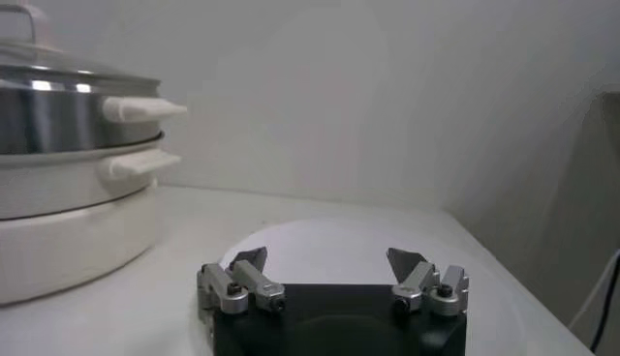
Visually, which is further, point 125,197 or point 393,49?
point 393,49

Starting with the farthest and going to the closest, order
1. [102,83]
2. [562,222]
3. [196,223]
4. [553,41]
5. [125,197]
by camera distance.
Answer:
[562,222] → [553,41] → [196,223] → [125,197] → [102,83]

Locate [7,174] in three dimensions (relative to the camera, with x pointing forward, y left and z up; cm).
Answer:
(27.0, 26.3, 0.4)

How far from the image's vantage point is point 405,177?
0.664 meters

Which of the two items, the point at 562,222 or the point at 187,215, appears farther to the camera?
the point at 562,222

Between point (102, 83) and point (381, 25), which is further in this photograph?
point (381, 25)

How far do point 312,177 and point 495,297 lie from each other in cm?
41.1

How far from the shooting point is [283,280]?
1.236 feet

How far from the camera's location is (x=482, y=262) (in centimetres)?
46.9

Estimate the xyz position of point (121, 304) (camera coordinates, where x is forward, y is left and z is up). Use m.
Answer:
(0.322, 0.197, -0.128)

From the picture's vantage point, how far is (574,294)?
71.6 centimetres

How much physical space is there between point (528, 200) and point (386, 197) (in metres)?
0.299

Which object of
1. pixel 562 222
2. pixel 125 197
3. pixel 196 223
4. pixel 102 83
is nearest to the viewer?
pixel 102 83

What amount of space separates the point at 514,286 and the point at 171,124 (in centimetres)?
66.3

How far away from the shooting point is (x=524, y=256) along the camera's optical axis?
27.63 inches

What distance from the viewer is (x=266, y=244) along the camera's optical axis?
425 millimetres

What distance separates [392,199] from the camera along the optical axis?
2.227 feet

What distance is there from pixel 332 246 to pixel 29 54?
1.284 ft

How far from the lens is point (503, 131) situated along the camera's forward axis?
2.054ft

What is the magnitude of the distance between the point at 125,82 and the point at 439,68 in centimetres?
52.5

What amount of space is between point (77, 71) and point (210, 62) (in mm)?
367

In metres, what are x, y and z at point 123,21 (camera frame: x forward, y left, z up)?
(0.617, 0.373, 0.310)

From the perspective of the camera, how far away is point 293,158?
2.182ft
